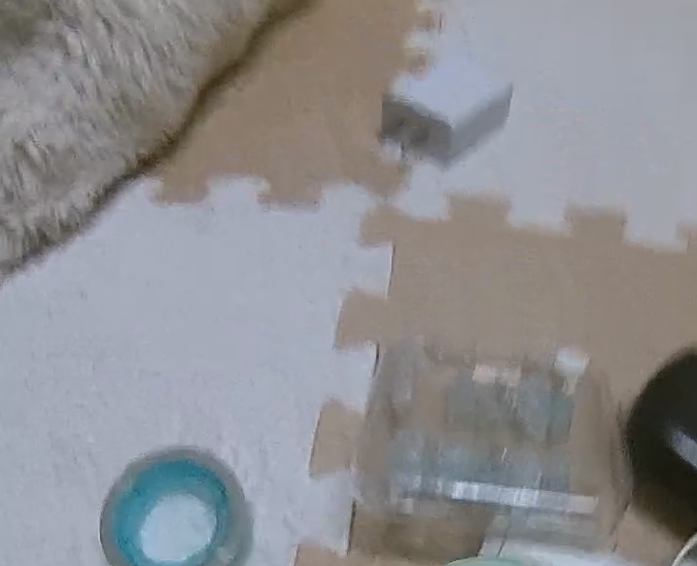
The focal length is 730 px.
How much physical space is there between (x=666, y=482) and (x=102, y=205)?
0.791 ft

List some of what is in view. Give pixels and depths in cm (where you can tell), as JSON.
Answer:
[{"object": "white charger", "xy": [450, 109], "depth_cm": 29.0}, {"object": "blue tape roll", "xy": [176, 525], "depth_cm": 19.7}, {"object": "clear plastic case", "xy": [482, 442]}]

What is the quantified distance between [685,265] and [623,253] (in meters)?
0.025

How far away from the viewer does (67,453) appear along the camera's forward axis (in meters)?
0.218

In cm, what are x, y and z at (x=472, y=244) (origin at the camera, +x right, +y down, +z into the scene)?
(4.6, -1.5, 26.9)

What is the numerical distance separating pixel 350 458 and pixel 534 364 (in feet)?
0.215

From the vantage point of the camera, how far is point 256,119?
329mm

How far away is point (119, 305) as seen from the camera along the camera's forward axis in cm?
25.8

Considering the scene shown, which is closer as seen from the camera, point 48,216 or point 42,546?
point 42,546

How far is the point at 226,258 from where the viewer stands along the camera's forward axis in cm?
27.0

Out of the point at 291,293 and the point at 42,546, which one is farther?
the point at 291,293

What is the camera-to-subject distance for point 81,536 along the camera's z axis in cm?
19.8

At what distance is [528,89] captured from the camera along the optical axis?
342 millimetres

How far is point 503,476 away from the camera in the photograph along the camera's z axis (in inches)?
7.33

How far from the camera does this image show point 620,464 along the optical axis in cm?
20.2

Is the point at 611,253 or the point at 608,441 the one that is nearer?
the point at 608,441

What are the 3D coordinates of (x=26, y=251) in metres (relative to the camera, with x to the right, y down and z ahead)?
(-0.131, -0.019, 0.276)

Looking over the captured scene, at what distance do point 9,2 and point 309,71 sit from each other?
162 mm
